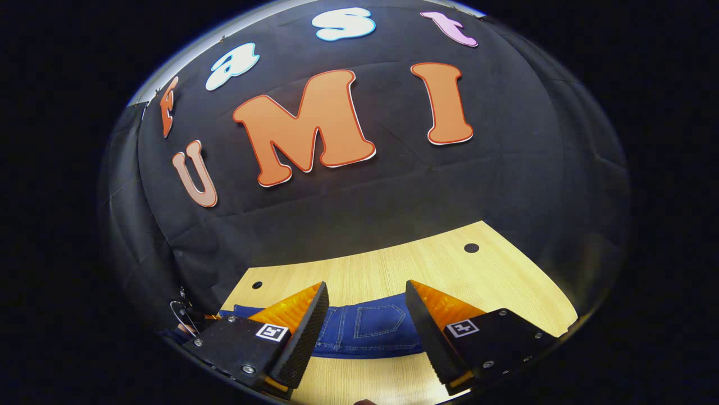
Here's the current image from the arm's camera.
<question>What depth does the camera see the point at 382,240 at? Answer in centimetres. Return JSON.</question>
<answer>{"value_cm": 64.6}</answer>
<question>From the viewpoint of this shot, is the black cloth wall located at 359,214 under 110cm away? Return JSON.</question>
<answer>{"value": true}</answer>
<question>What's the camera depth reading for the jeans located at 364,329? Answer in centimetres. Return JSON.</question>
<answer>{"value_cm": 33.8}</answer>
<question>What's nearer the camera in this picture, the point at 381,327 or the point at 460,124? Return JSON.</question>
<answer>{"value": "point at 381,327"}</answer>
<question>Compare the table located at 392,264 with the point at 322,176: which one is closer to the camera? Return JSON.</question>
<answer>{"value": "point at 322,176"}</answer>
